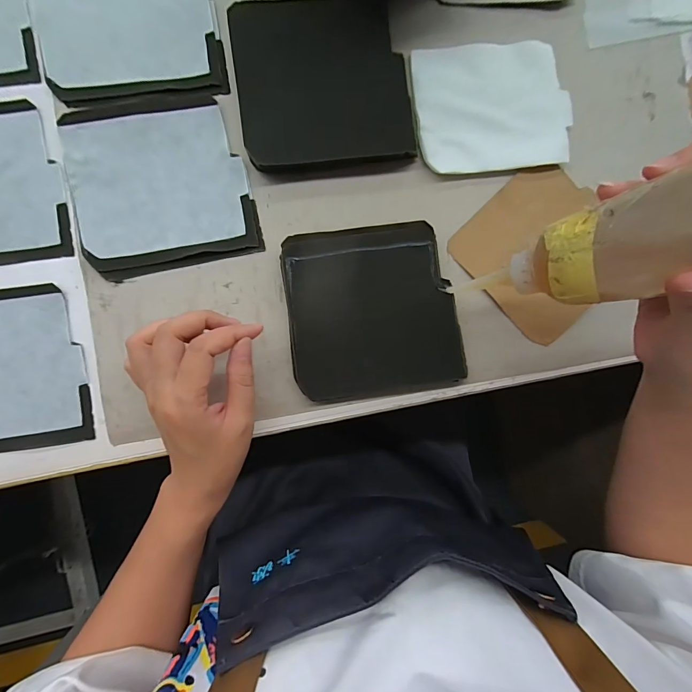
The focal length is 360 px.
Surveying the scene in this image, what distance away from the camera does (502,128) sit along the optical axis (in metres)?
0.31

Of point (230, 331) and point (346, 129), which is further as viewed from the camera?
point (346, 129)

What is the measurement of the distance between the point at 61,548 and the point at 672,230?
115.4cm

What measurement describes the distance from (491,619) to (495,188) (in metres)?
0.32

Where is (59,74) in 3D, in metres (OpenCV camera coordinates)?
(-0.229, -0.217, 0.290)

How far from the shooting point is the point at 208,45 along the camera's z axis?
298 mm

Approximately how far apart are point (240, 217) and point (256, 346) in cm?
10.8

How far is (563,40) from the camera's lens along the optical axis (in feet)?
1.04

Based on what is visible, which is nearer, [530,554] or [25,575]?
[530,554]

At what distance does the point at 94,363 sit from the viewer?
292 mm

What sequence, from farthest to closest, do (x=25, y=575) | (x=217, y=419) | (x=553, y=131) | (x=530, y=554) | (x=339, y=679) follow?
(x=25, y=575) → (x=553, y=131) → (x=530, y=554) → (x=217, y=419) → (x=339, y=679)

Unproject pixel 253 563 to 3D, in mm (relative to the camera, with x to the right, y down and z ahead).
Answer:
(-72, 169, 282)

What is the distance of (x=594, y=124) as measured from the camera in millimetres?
321

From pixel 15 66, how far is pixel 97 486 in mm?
854

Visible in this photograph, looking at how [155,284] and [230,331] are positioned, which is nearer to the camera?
[230,331]

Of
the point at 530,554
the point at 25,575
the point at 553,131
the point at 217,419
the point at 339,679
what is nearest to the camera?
the point at 339,679

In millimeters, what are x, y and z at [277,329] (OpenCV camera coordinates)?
(-58, -14, 306)

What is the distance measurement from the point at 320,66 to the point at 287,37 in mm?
33

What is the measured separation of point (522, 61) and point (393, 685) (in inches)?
18.24

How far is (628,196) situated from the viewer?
190 millimetres

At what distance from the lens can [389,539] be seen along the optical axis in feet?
0.88

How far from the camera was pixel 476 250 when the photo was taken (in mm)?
315

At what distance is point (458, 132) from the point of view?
0.31 m
